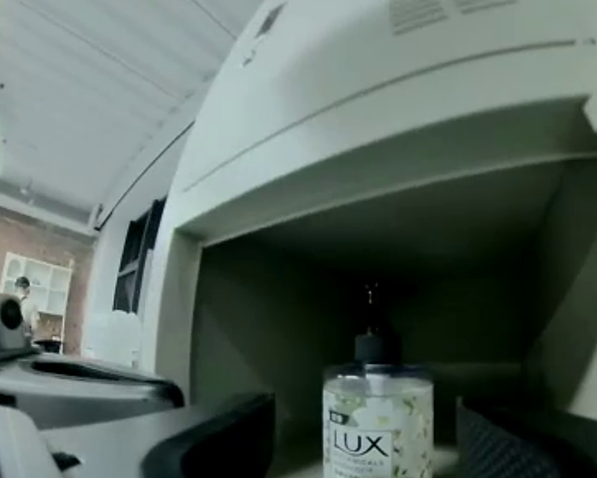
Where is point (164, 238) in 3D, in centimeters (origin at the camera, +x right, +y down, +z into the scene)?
(-10.6, -0.3, 19.6)

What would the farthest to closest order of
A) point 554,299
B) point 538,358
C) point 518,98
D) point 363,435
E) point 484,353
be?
point 484,353 > point 538,358 > point 554,299 > point 363,435 > point 518,98

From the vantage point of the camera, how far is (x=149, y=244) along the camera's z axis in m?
2.46

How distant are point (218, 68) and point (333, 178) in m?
1.89

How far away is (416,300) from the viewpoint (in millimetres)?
419

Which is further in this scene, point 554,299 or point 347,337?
point 347,337

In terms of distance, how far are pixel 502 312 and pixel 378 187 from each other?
1.259 feet

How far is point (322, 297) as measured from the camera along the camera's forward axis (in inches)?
13.90

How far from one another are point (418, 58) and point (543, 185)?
4.91 inches

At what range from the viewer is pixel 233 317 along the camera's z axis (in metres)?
0.24

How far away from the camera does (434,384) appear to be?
0.35m

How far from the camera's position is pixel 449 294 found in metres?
0.38

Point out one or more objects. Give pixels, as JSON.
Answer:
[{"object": "clear LUX pump bottle", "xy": [375, 457]}]

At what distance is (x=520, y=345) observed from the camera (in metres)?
0.27

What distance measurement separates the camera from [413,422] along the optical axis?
0.11 metres

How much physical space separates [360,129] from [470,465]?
0.13m

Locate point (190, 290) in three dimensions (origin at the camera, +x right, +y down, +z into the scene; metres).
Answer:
(-0.081, 0.036, 0.184)

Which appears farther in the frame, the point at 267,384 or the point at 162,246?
the point at 267,384
